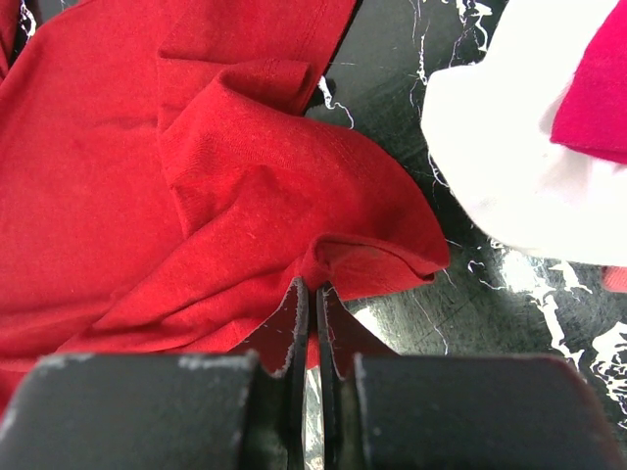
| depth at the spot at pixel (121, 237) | 333 millimeters |
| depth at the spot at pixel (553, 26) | 109 millimeters |
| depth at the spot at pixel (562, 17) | 107 millimeters |
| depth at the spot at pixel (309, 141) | 215 millimeters |
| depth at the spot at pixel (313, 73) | 239 millimeters |
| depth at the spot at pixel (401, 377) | 37 millimeters |
